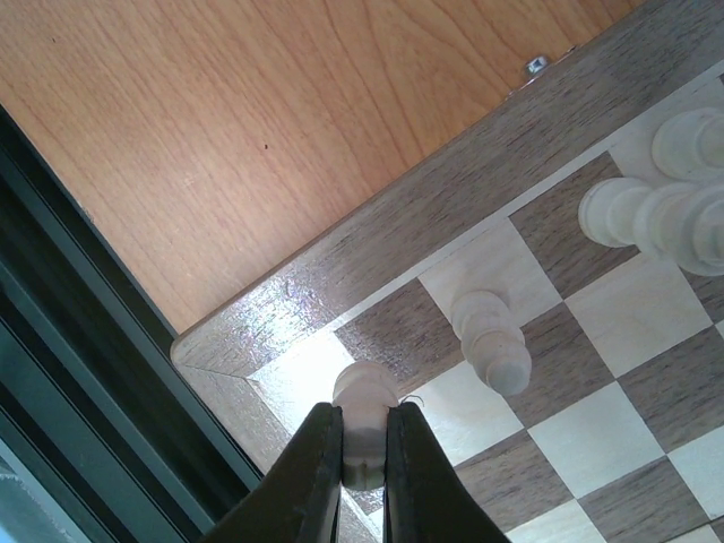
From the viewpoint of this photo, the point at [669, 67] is 0.112 m away.
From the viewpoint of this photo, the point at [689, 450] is 0.134 m away.
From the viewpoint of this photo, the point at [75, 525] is 0.196 m away.
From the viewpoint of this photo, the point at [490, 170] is 0.122 m away.
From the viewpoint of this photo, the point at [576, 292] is 0.127 m away.
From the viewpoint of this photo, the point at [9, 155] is 0.183 m away.
